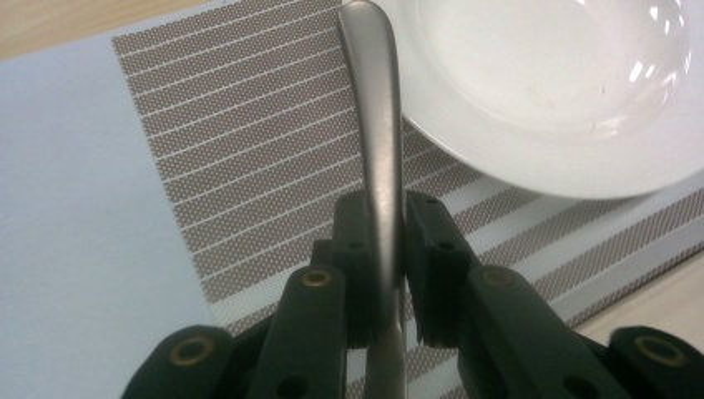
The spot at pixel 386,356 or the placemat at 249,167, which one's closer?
the spot at pixel 386,356
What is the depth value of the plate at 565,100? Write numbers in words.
one hundred ninety-four millimetres
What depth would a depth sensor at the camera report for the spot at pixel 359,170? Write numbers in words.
one hundred eighty-one millimetres
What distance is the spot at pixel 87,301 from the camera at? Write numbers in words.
one hundred fifty-five millimetres
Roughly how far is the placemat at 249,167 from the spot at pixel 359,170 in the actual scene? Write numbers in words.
fifty-four millimetres
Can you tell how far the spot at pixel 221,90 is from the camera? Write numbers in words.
one hundred eighty-seven millimetres
